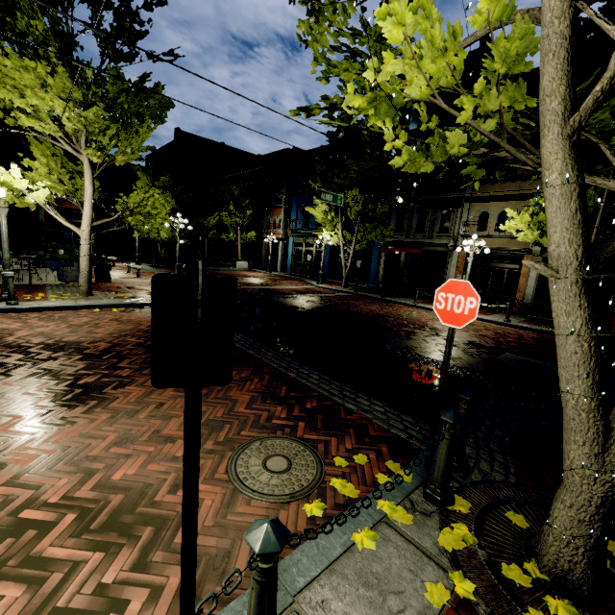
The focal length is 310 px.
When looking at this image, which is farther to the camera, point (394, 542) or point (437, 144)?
point (437, 144)

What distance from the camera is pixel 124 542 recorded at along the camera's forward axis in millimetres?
2340

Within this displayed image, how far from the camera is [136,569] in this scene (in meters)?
2.16

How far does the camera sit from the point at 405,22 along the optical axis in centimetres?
195

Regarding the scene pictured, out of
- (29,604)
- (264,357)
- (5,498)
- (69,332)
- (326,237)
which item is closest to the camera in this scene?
(29,604)

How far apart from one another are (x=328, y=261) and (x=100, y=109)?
776 inches

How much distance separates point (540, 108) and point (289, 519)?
370cm

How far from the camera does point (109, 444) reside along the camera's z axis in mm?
3420

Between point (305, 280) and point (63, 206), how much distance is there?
2049 centimetres

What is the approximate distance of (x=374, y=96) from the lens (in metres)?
2.30

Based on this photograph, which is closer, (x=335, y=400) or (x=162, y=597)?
(x=162, y=597)

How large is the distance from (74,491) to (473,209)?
2085 cm

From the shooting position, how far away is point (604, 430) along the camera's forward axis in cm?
201

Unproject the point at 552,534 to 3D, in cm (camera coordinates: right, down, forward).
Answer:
(178, 165, 223)

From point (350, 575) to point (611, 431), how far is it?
78.0 inches

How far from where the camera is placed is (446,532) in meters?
2.50

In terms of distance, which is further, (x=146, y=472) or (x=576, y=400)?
(x=146, y=472)

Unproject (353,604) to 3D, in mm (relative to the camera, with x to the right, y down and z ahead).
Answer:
(287, 1867, 1931)

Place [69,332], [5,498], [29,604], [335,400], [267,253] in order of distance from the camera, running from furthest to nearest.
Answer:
[267,253], [69,332], [335,400], [5,498], [29,604]

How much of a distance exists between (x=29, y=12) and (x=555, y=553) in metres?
13.0

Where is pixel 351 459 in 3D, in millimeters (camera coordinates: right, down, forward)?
(502, 1750, 3533)

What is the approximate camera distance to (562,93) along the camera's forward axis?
1989mm

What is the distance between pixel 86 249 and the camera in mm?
10094
